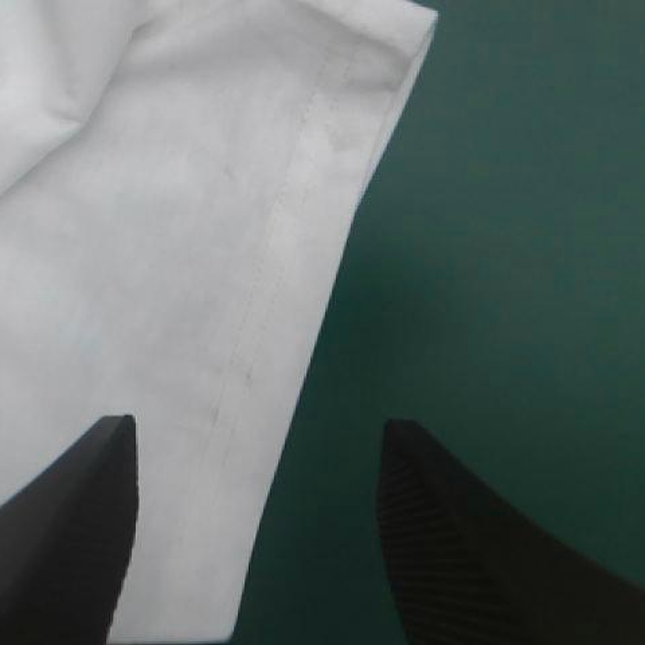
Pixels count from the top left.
What's the left-right and up-down distance between where the gripper is pointing and the hem at pixel [281, 268]? Adjust 7 millimeters to the right and 14 millimeters up.
how far is the hem at pixel [281, 268] in front of gripper along the direction its pointing About 74 millimeters.
